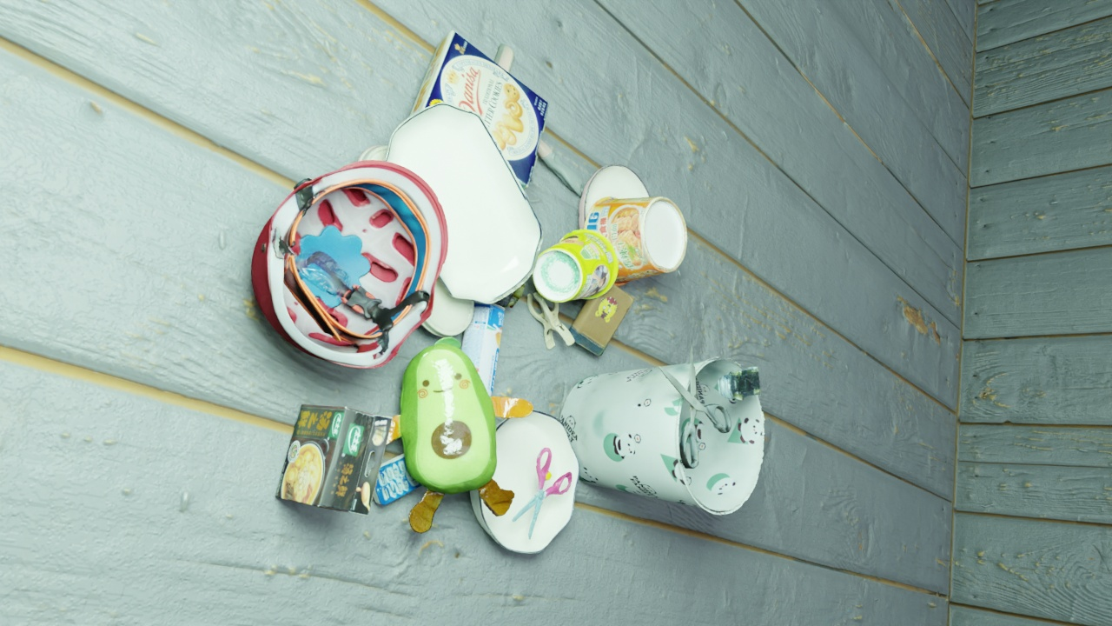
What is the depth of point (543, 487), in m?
1.159
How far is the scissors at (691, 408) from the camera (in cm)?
109.5
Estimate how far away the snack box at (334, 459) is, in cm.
91.5
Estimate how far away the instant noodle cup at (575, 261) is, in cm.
120.8
